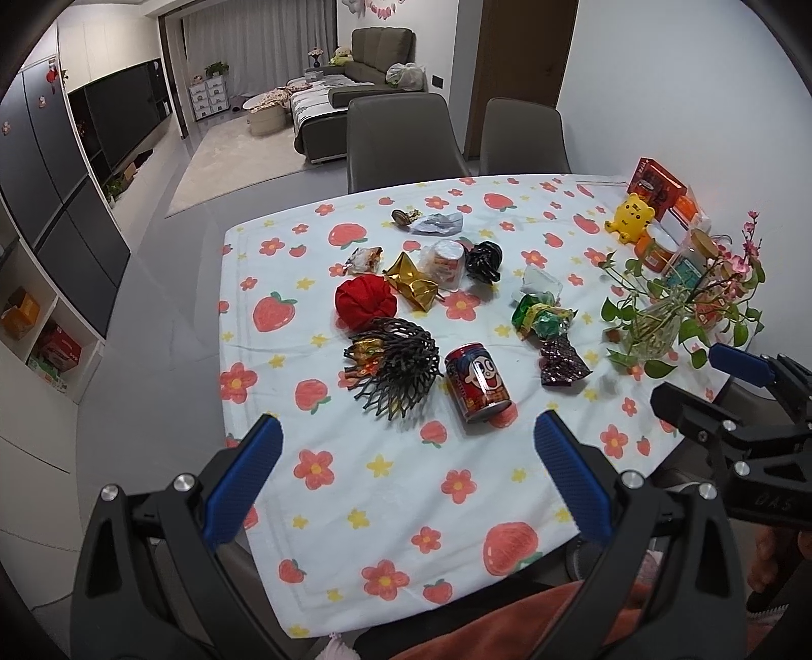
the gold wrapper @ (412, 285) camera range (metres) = 0.476
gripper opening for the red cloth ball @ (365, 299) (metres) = 0.084
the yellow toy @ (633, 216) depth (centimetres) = 61.4
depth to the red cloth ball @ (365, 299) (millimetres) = 430
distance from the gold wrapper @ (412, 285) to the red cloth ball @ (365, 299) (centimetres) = 8.5
